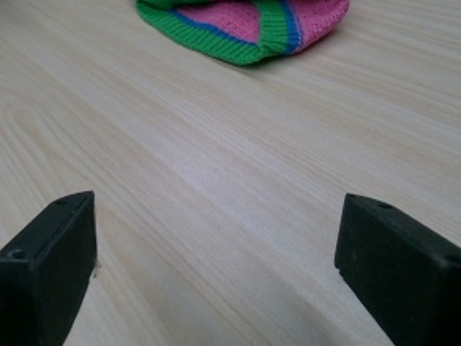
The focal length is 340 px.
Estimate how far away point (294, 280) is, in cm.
12.6
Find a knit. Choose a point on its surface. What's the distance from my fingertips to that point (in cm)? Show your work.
Where the fingertips would meet: pixel (209, 206), depth ≈ 11.2 cm
Knit: pixel (245, 30), depth ≈ 22.5 cm
Ahead = object depth - fingertip depth = 22.5 - 11.2 = 11.3 cm
Right of the fingertips ≈ 3.2 cm
Down from the fingertips ≈ -10.9 cm
Straight-line distance = √(ahead² + right² + down²) = √(11.3² + 3.2² + (-10.9)²) = 16.0 cm
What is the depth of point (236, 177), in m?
0.159
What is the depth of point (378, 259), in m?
0.081
